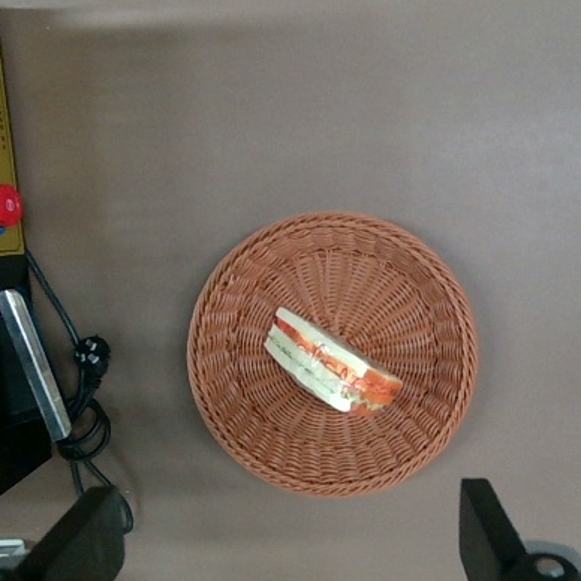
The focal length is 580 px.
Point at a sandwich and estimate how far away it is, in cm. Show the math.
Position in the image: (328, 363)
Edge pixels: (311, 391), (342, 344)
Apparent span = sqrt((342 - 311)^2 + (391 - 344)^2) = 56 px
Physical span ≈ 5.5 cm
Depth = focal length * physical span / apparent span = 580 * 5.5 / 56 = 57.0 cm
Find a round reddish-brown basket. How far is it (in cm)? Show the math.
Position in the image: (241, 426)
Edge pixels: (187, 354), (476, 354)
Apparent span = 476 - 187 = 289 px
Physical span ≈ 29.1 cm
Depth = focal length * physical span / apparent span = 580 * 29.1 / 289 = 58.4 cm
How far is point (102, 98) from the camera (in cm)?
60.7
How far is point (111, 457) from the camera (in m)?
0.658
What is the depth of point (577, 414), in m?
0.649
